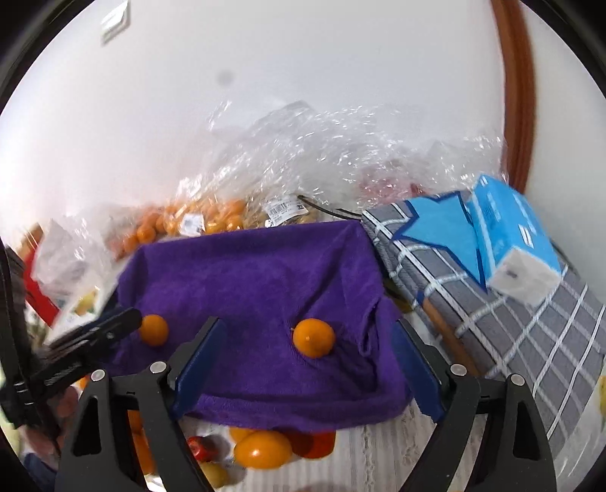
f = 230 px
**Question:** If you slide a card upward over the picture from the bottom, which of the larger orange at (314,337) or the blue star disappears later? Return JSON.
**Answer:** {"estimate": "the blue star"}

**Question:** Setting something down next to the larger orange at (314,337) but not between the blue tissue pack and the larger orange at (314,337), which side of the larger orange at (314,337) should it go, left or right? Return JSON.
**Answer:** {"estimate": "left"}

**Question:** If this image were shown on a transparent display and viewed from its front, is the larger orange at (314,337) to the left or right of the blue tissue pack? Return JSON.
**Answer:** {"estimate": "left"}

